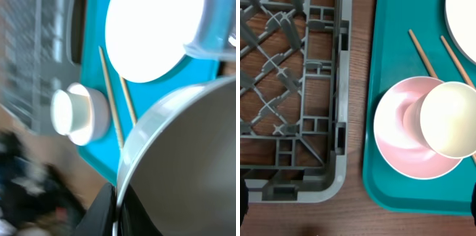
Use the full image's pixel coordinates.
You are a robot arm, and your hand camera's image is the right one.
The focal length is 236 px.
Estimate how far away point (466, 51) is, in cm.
32.1
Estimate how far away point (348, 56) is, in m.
0.215
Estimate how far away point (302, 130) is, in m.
0.292
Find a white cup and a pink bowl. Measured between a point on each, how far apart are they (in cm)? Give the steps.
White cup: pixel (454, 119), depth ≈ 24.6 cm
Pink bowl: pixel (398, 142), depth ≈ 31.0 cm
Difference across the image ≈ 6.0 cm
Depth difference = 31.0 − 24.6 = 6.4 cm
Distance = √(difference across the image² + depth difference²) = √(6.0² + 6.4²) = 8.8 cm
